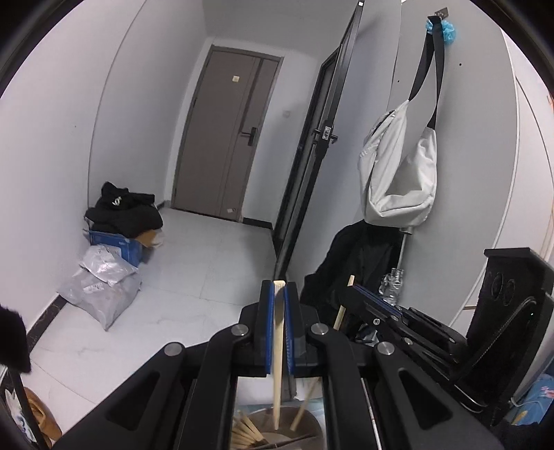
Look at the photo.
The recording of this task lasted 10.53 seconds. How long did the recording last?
10.53 seconds
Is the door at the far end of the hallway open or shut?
The door at the far end is shut.
Which one is closer to the lens, point (306, 330) or point (273, 172), in this image? Reply in plain English.
Closer: point (306, 330)
Which is nearer to the camera, would you say: the white bag at (398, 173) or the point at (229, 138)? Reply in plain English.
The white bag, I think.
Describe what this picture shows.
A black gripper reaches toward thin wooden sticks in a container, with a white-walled hallway, a door and some bags behind it.
Can you tell how far point (177, 108) is from the camera? Reply in plain English.
5.8 ft or so.
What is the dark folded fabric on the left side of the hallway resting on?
It is resting on top of a blue box or package.
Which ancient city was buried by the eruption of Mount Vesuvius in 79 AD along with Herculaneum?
Pompeii
